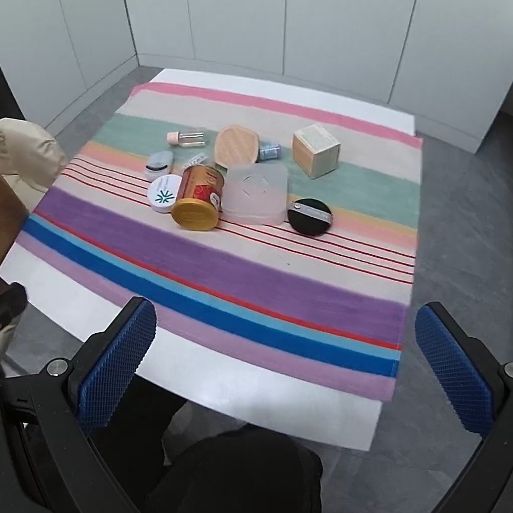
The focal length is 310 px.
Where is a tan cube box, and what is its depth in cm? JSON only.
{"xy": [317, 150], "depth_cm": 39.2}
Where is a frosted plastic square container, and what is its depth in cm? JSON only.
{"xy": [255, 193], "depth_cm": 38.0}
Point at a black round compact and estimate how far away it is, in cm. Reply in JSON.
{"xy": [309, 216], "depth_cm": 37.6}
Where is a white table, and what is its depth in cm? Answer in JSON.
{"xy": [231, 390], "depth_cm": 27.0}
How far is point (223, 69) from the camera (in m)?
1.36
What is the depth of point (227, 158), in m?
0.42
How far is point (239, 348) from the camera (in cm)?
29.6
